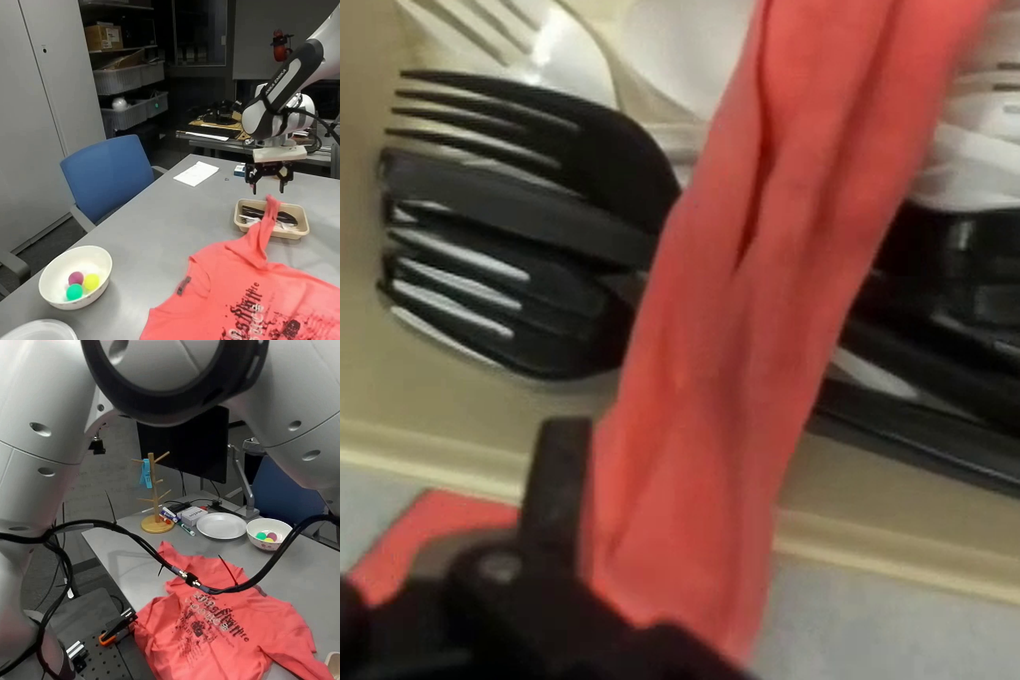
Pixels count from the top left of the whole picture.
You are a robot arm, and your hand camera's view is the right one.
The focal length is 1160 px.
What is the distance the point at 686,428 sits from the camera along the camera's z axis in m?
0.20

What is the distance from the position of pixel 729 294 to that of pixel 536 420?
8.2 centimetres

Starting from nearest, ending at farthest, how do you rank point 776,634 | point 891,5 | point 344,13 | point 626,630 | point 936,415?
point 626,630 < point 891,5 < point 344,13 < point 936,415 < point 776,634

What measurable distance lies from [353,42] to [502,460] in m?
0.09

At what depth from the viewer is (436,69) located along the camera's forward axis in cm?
25.6

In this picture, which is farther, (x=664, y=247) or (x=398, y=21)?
(x=398, y=21)

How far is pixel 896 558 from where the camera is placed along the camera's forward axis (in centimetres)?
25.5

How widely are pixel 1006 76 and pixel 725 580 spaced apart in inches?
4.91

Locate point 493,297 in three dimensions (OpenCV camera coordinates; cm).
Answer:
(-4.2, -1.0, 25.9)

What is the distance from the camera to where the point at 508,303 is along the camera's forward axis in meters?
0.26

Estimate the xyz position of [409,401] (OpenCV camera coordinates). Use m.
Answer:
(-0.060, 0.014, 0.254)

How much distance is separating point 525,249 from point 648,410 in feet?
0.22

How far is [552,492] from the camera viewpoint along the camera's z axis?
5.34 inches

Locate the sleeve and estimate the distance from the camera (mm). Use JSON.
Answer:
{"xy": [800, 162], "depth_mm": 193}

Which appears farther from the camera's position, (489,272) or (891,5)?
(489,272)

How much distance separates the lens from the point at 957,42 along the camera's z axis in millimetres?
191

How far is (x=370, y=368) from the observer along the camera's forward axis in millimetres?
253

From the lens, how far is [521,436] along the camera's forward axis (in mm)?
258
